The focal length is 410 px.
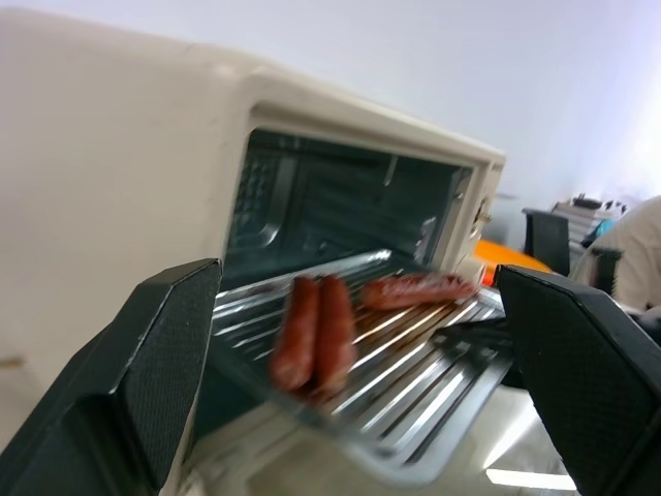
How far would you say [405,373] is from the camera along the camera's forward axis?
218 mm

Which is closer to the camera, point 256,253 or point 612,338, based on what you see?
point 612,338

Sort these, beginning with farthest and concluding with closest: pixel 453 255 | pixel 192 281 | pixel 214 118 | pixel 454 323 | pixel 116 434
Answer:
1. pixel 453 255
2. pixel 454 323
3. pixel 214 118
4. pixel 192 281
5. pixel 116 434

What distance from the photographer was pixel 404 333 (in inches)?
10.33

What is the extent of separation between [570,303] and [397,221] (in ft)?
1.230

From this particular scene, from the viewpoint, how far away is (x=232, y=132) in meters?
0.134

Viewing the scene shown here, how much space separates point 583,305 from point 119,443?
80mm

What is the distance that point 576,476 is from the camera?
0.070 m

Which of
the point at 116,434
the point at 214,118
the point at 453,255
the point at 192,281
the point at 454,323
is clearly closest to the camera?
the point at 116,434

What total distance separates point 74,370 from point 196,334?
2.6cm

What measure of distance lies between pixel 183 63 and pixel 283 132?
0.045 m

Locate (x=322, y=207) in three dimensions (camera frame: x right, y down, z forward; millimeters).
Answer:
(-9, -52, 496)

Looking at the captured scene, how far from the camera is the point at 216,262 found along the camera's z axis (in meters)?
0.102

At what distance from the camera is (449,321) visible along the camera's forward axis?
0.290 meters

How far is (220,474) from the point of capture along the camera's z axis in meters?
0.201

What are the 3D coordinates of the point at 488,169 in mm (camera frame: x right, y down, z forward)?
(149, -75, 381)

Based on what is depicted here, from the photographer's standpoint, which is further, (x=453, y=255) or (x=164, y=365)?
(x=453, y=255)

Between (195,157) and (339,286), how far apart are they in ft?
0.483

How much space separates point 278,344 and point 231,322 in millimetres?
42

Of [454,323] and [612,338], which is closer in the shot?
[612,338]

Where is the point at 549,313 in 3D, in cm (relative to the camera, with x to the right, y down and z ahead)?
(4.3, 1.2, 7.9)

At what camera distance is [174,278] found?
0.080 meters

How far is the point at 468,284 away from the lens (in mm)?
346
